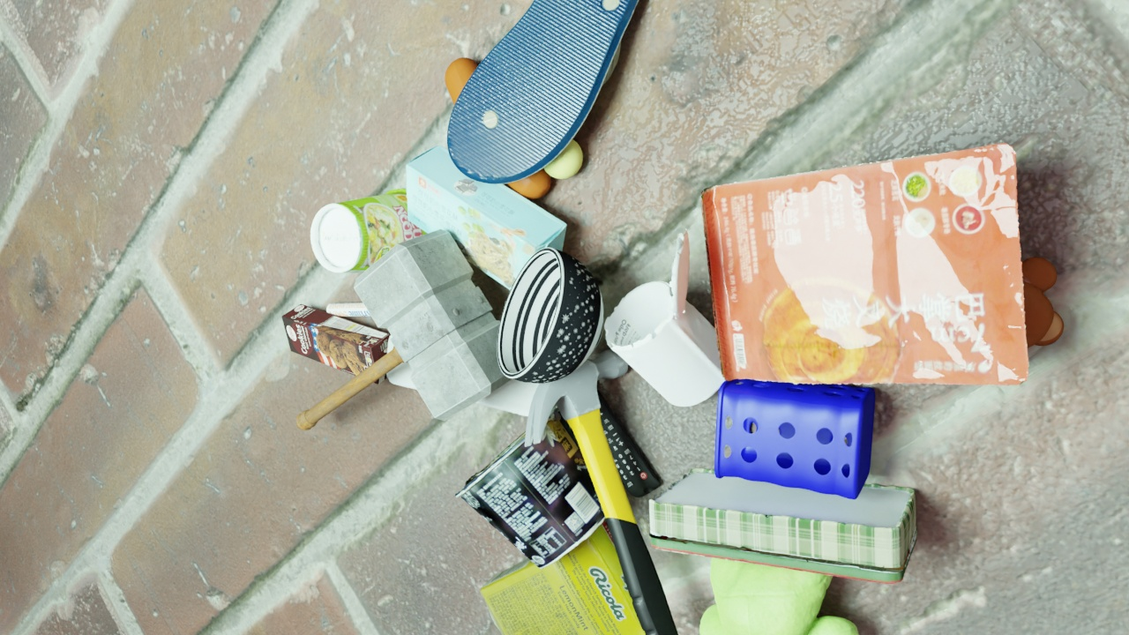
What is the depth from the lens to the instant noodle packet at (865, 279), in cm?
60.4
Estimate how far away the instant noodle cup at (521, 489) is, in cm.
79.4
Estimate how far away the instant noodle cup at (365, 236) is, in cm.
86.1
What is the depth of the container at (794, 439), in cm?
68.0
